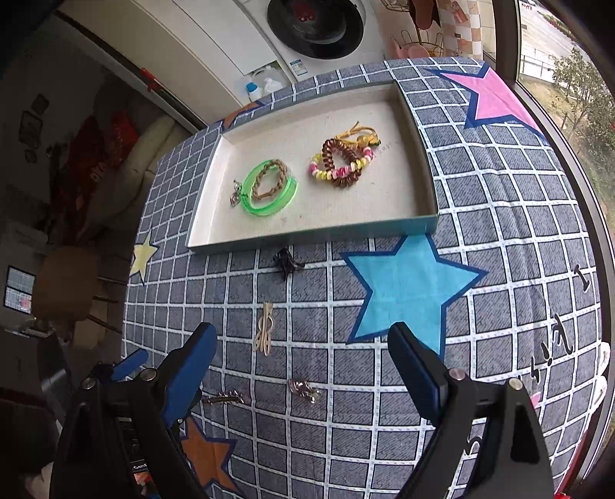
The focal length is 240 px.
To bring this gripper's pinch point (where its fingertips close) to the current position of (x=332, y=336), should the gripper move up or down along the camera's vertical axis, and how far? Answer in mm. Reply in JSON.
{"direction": "down", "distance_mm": 31}

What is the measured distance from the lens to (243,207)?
0.301 meters

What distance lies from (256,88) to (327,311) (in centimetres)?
137.5

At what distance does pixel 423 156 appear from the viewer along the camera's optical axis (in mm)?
188

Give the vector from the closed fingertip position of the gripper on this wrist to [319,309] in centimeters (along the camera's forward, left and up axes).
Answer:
(9.1, -1.7, -0.8)

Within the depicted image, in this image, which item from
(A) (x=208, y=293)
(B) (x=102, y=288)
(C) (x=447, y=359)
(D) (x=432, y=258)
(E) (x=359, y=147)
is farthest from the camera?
(B) (x=102, y=288)

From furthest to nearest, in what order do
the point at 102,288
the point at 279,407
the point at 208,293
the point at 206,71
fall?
the point at 102,288
the point at 206,71
the point at 208,293
the point at 279,407

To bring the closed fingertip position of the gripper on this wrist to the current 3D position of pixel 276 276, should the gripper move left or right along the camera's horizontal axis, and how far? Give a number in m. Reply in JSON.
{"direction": "left", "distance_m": 0.028}

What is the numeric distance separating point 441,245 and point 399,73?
0.963 feet

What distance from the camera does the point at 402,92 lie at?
205 millimetres

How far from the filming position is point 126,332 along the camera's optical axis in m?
0.376

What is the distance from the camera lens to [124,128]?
41.05 inches

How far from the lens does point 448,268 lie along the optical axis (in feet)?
0.586

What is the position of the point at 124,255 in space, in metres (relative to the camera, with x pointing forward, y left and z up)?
(1.498, 1.404, 0.056)

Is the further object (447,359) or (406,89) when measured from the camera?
(406,89)

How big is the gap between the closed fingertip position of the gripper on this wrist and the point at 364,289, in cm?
9.8

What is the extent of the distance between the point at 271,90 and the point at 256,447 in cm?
143.3

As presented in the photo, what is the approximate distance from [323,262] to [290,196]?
0.089 metres

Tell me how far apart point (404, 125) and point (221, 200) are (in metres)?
0.270

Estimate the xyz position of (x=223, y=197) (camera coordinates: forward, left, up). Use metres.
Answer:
(0.330, 0.116, 0.096)

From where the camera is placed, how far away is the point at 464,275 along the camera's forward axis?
0.559ft

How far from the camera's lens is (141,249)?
420mm

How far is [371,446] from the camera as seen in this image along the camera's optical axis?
0.159 meters

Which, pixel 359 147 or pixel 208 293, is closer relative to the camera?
pixel 359 147

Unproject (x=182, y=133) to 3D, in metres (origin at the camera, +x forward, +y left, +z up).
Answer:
(1.141, 0.715, 0.777)

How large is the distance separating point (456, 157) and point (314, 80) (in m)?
0.285
